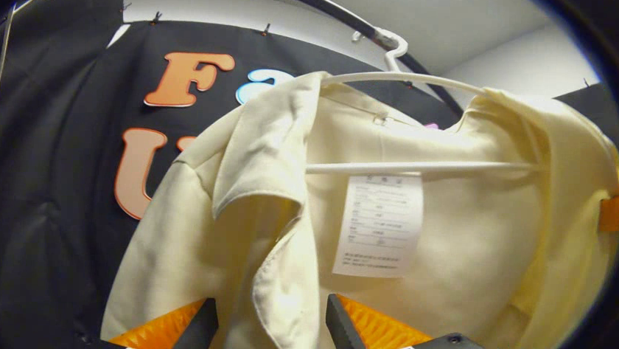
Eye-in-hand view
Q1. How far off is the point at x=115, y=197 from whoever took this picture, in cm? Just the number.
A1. 50.7

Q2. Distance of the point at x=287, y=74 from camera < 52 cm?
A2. No

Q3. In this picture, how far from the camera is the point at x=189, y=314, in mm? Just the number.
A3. 97

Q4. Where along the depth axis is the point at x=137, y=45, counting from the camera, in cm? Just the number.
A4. 64.7

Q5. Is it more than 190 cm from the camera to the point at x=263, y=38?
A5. No

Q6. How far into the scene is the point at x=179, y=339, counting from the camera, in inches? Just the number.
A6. 2.8

